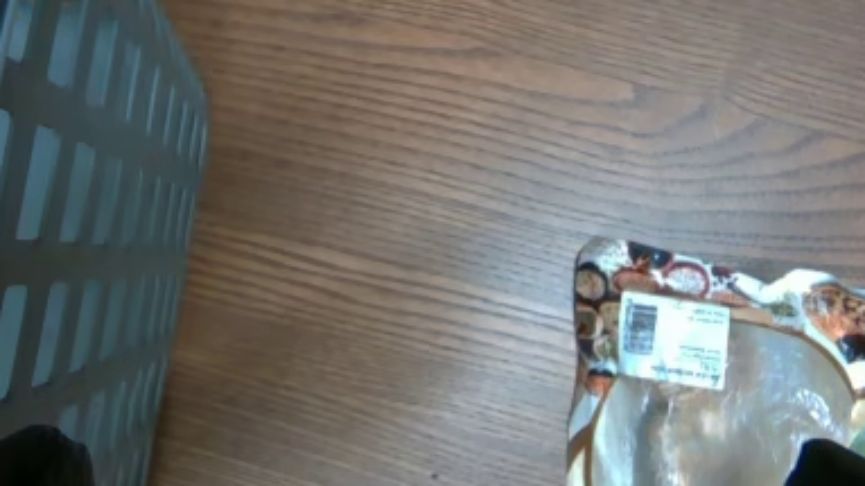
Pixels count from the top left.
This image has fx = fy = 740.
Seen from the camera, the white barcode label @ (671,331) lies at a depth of 34.0cm.
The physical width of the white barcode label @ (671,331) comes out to 4.8cm.
